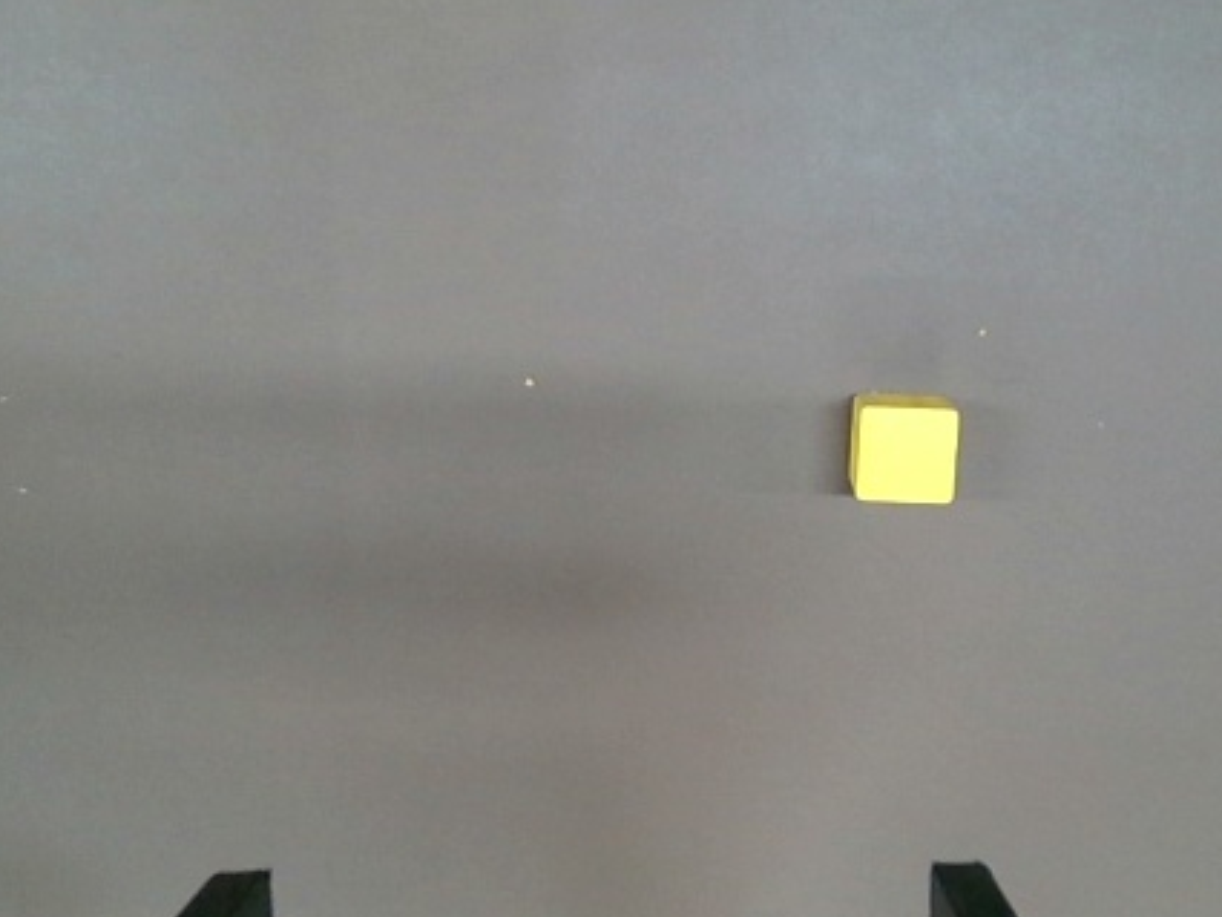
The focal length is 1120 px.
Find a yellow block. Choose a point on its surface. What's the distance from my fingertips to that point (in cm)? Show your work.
Where the fingertips would meet: pixel (604, 886), depth ≈ 16.4 cm
Yellow block: pixel (904, 435), depth ≈ 56.6 cm
Forward = object depth − fingertip depth = 56.6 − 16.4 = 40.2 cm
Right of the fingertips ≈ 12.6 cm
Down from the fingertips ≈ -8.3 cm
Total distance = √(forward² + right² + down²) = √(40.2² + 12.6² + (-8.3)²) = 42.9 cm
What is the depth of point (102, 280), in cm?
62.8
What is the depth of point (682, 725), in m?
0.66
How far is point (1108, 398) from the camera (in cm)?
59.6
